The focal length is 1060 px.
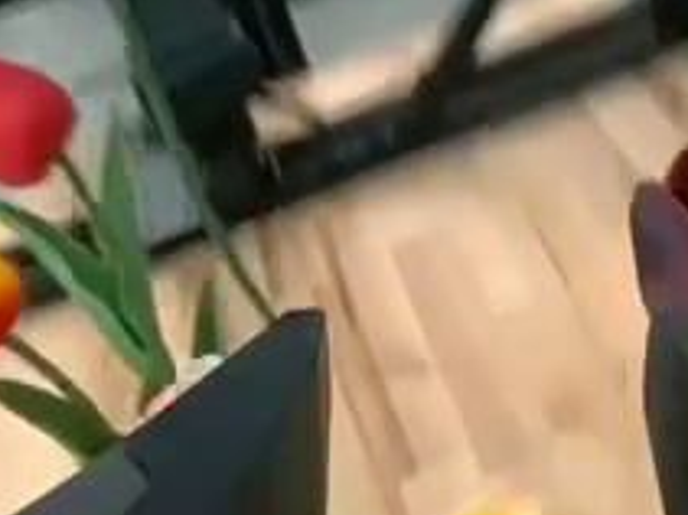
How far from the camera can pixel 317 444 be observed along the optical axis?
0.094 metres

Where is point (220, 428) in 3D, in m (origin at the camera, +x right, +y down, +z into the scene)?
(-0.009, 0.012, 0.079)

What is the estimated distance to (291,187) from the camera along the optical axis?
2.788ft

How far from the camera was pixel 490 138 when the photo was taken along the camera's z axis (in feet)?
2.851

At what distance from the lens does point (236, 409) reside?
0.270 ft

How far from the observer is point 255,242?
83.7cm

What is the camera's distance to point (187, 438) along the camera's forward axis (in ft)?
0.255

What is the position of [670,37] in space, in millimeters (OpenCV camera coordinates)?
(253, -171, 796)

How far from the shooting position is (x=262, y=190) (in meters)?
0.831

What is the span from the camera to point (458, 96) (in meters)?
0.842

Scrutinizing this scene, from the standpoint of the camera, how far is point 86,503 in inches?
2.67
